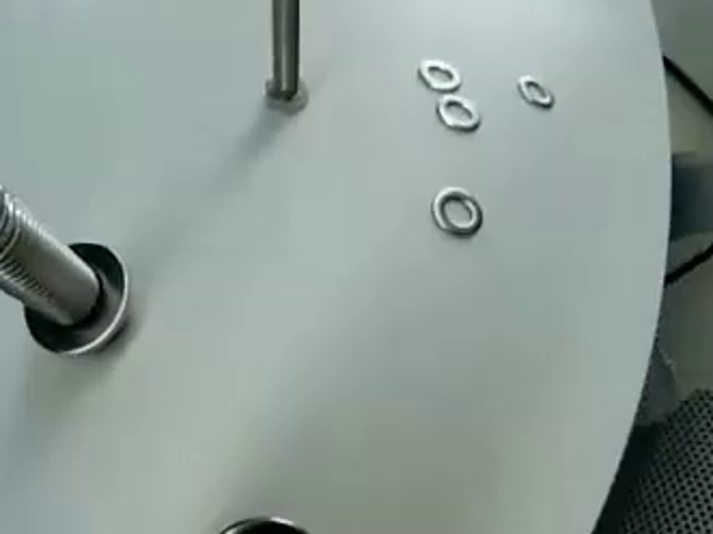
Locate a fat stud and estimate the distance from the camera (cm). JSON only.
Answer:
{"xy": [20, 255], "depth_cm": 7.9}

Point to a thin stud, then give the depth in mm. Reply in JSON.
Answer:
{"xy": [285, 35], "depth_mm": 141}

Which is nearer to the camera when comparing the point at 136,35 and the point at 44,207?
the point at 44,207

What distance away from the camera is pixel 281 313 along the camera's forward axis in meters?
0.14

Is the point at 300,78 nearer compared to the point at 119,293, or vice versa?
the point at 119,293

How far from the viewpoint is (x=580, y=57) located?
0.774 feet

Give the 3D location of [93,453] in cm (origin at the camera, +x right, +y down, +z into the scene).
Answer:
(-8.1, 5.6, 11.6)

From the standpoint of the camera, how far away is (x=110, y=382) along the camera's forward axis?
0.411 feet

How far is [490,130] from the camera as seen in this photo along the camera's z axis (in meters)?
0.19

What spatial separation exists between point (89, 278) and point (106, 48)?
140 millimetres

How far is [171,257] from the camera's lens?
144mm

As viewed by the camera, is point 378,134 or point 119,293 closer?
point 119,293

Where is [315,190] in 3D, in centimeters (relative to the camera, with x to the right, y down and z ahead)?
(-1.4, -2.8, 16.2)

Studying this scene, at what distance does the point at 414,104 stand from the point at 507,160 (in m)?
0.04

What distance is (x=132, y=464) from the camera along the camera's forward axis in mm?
117

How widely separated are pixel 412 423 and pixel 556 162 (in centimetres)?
13.4

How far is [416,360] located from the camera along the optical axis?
145 mm

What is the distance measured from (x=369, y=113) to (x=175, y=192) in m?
0.08

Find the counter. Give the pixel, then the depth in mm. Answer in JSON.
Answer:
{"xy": [401, 431], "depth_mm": 135}

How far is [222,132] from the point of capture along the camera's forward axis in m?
0.17
